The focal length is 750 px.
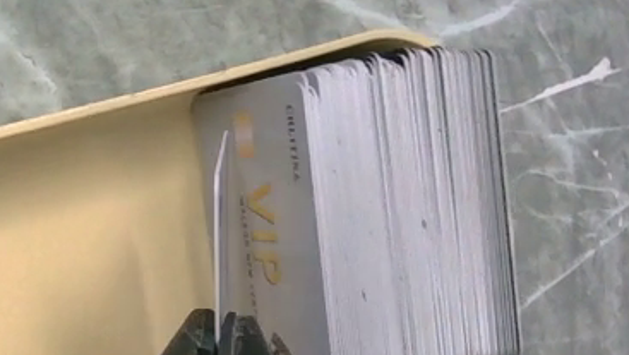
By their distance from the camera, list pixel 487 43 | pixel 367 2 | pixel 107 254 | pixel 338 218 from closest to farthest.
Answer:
pixel 338 218
pixel 107 254
pixel 367 2
pixel 487 43

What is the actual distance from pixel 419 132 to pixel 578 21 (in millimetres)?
163

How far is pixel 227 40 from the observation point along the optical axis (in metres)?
0.23

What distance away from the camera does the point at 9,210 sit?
190 millimetres

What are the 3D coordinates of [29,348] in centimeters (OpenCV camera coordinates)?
(-7.6, 4.6, 19.0)

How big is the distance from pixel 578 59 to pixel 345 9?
0.12m

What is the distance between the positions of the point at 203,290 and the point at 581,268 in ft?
0.57

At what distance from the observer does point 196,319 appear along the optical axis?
13.5 cm

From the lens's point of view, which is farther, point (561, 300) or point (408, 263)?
point (561, 300)

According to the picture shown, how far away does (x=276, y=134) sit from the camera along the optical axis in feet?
0.60

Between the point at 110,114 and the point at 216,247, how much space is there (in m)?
0.05

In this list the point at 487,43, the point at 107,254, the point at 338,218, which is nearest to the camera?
the point at 338,218

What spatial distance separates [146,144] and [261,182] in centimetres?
4.3

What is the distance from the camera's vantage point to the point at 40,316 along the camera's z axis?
0.629 ft

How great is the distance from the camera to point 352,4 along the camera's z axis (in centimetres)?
25.8

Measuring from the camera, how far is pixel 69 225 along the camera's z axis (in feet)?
0.65

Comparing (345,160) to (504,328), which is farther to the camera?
(504,328)

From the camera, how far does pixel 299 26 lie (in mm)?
245

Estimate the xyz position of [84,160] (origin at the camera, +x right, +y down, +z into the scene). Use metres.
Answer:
(-0.064, -0.005, 0.203)

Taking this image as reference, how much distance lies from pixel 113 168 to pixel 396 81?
0.08 m

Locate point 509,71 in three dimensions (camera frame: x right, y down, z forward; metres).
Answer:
(0.075, -0.040, 0.299)

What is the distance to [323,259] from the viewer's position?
0.573 feet
